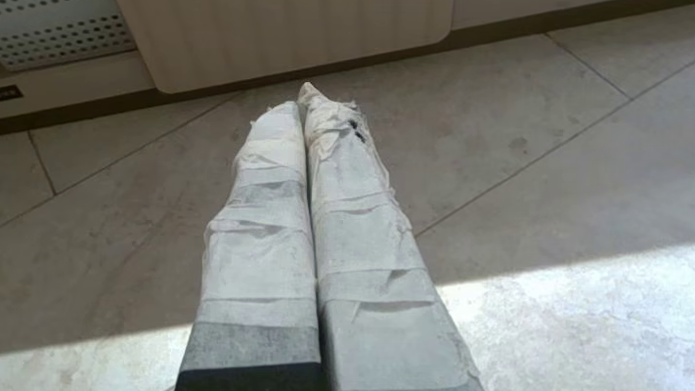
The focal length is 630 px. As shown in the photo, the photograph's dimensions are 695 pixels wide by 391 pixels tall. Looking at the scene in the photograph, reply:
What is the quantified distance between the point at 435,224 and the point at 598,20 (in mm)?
409

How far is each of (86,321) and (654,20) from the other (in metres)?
0.882

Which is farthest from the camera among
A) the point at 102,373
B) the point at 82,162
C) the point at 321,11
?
the point at 82,162

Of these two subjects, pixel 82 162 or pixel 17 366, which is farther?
pixel 82 162

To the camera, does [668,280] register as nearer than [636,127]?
Yes

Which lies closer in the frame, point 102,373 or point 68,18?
point 102,373

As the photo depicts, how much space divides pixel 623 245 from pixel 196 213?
1.703 ft

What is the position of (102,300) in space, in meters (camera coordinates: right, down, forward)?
(-0.312, 0.134, 0.777)

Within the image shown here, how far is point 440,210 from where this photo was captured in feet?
2.673

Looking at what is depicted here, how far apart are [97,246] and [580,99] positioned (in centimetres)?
67.6

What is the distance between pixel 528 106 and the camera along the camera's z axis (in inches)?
34.88

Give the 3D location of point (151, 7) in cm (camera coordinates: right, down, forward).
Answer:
(-24.0, -23.1, 73.5)

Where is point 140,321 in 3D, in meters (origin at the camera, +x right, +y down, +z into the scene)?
(-0.255, 0.155, 0.762)

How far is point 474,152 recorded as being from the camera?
855 mm

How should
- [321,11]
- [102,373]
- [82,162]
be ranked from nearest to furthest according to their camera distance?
[102,373]
[321,11]
[82,162]

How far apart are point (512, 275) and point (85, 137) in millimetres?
624

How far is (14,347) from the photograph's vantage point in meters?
0.752

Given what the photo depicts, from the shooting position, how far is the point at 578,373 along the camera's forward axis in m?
0.712

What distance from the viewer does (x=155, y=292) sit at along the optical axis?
78.0cm

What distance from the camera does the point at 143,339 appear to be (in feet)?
2.462

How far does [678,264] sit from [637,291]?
0.060 m

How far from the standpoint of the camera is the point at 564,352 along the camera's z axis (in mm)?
724

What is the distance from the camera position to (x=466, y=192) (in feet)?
2.709
